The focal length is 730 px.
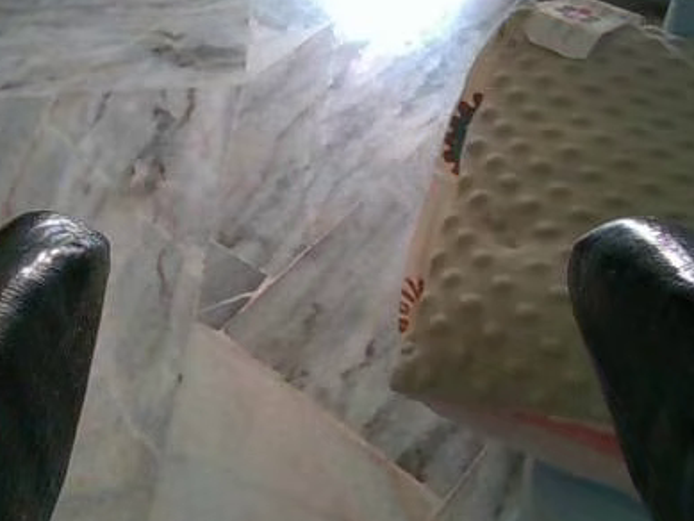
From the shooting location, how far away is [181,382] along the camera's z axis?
82.6 centimetres

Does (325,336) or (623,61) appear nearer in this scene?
(623,61)

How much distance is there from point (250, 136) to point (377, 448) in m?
0.516

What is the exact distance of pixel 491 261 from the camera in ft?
1.242

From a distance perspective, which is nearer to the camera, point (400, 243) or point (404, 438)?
point (404, 438)

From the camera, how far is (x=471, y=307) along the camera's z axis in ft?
1.204

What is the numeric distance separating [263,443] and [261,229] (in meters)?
0.298

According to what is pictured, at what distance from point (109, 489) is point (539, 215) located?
1.849 ft

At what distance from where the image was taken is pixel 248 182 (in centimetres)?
101.4

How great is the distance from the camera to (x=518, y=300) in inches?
14.26

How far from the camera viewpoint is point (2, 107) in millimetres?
1136

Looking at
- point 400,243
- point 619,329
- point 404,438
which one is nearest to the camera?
point 619,329

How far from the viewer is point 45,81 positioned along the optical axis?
117.8cm

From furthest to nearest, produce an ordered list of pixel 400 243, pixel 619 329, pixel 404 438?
pixel 400 243, pixel 404 438, pixel 619 329

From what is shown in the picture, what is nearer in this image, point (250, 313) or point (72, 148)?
point (250, 313)

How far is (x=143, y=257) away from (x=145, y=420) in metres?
0.230

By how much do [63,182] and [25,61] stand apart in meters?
0.339

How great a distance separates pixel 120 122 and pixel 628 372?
1110 mm

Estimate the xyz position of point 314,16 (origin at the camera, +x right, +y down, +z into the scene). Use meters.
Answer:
(-0.057, -0.435, 1.274)

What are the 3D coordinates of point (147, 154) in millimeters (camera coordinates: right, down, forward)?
(-297, -157, 1056)

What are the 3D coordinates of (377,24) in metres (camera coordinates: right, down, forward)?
(0.053, -0.412, 1.251)

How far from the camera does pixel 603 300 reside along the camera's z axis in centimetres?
9.7

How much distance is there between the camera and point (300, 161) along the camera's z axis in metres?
1.038
